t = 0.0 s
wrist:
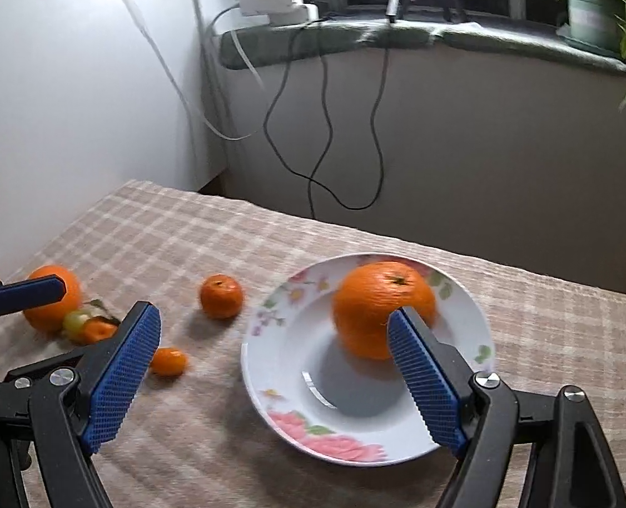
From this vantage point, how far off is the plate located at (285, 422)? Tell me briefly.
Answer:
Depth: 193 mm.
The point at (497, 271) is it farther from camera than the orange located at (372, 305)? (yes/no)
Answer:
Yes.
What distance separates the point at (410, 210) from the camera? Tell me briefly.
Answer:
Close to 653 mm.
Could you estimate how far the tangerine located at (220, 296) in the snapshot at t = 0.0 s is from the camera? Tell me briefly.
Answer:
277 mm, roughly.
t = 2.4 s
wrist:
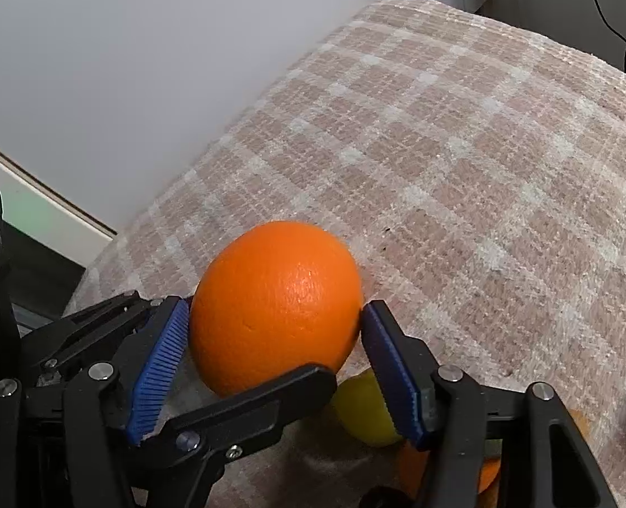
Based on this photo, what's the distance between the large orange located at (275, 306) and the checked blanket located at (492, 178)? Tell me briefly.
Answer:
roughly 124 mm
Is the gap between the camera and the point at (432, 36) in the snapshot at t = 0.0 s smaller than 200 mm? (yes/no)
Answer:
No.
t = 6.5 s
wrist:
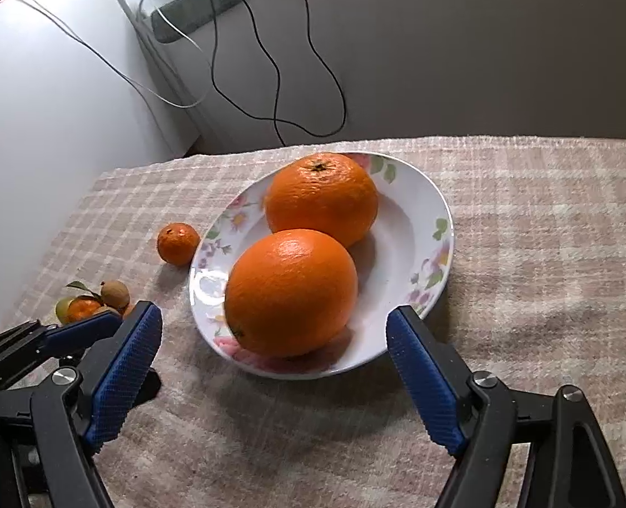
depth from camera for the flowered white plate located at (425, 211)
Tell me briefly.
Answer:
Roughly 211 mm from the viewpoint.
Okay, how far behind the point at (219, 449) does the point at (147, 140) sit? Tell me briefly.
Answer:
Something like 449 mm.
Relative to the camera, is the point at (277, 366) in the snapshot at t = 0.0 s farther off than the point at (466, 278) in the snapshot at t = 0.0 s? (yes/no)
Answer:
No.
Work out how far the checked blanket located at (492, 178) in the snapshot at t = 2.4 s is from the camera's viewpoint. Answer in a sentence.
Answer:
The checked blanket located at (492, 178) in the snapshot at t = 2.4 s sits about 152 mm away.
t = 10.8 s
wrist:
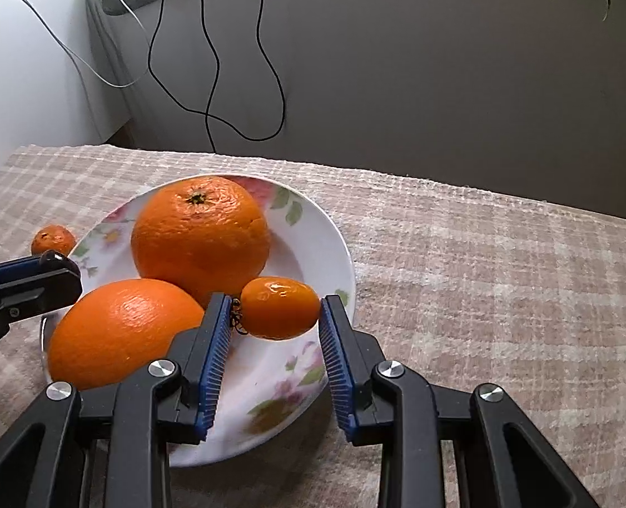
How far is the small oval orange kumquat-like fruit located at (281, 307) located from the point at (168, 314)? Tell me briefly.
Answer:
roughly 44 mm
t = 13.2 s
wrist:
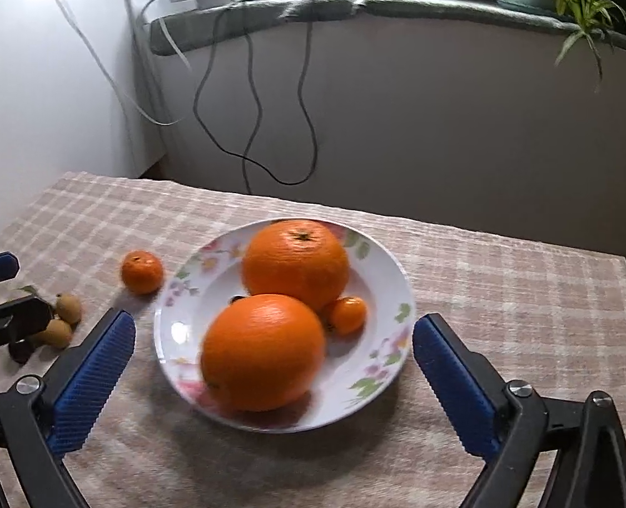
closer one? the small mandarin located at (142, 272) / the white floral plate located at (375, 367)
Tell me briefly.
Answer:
Pretty sure it's the white floral plate.
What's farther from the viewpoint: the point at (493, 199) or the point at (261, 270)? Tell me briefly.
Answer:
the point at (493, 199)
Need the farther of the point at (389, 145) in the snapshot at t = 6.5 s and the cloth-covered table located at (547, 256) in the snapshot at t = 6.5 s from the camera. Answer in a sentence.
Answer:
The point at (389, 145) in the snapshot at t = 6.5 s is the farther one.
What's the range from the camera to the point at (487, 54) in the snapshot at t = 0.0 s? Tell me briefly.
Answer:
About 406 mm from the camera.
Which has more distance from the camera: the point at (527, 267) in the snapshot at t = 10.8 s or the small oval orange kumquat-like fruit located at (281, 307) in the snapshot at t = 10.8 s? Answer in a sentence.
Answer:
The point at (527, 267) in the snapshot at t = 10.8 s lies farther out.
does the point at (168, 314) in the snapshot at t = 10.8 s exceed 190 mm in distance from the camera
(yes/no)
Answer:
No.
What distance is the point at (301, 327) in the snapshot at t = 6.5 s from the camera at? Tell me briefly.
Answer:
155 mm.
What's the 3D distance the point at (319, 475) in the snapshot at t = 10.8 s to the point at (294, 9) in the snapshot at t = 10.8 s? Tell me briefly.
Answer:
Best guess: 520 mm.
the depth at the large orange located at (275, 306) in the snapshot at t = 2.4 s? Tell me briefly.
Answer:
Approximately 104 mm.
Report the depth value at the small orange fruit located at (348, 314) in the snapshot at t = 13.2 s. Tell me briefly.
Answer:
Around 229 mm.
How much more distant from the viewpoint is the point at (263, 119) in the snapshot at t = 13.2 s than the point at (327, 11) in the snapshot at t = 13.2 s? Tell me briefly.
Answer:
I'd say 161 mm.
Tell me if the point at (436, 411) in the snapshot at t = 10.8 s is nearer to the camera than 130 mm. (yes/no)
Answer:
Yes.
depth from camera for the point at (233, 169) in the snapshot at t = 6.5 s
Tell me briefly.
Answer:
368 mm, roughly.
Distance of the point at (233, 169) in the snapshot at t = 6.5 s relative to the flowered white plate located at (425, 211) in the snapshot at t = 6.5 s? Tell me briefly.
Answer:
Roughly 235 mm in a straight line.
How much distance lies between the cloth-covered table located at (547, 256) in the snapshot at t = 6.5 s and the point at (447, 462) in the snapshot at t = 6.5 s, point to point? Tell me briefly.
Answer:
I'd say 139 mm.
